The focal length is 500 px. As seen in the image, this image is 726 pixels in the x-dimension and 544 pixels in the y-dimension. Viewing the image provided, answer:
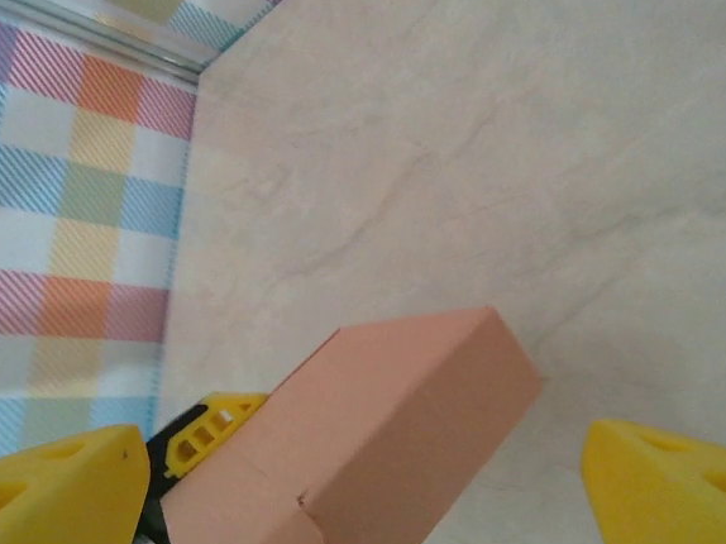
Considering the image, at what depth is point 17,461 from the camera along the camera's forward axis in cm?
7.6

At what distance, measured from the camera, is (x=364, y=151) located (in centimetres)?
43.7

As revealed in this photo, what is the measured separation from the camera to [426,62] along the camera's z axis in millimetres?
392

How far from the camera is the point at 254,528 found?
0.16 metres

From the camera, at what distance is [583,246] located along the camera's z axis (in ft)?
0.90

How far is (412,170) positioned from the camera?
1.272 ft

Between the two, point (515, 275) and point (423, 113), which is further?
point (423, 113)

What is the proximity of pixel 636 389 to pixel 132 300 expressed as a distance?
29.07 inches

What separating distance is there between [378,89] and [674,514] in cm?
41.6

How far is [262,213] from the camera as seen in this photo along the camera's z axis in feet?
1.87

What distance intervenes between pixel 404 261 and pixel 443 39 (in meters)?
0.17

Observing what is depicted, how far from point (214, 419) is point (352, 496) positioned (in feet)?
0.46

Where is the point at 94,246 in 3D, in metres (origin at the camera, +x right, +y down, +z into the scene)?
(-0.414, -0.040, 0.753)

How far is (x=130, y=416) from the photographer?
775 mm

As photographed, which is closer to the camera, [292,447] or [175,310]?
[292,447]

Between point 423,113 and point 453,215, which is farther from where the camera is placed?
point 423,113

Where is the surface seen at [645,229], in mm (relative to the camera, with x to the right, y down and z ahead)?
(143, -22, 251)

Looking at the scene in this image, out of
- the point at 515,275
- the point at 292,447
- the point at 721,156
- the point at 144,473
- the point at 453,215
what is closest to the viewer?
the point at 144,473

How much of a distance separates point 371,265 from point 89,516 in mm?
340

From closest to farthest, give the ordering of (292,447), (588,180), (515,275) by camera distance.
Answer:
(292,447)
(588,180)
(515,275)

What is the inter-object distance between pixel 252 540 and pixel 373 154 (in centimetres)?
33.4

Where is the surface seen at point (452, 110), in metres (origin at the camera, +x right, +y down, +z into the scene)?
(0.066, -0.119, 0.364)

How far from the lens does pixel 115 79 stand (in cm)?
78.4
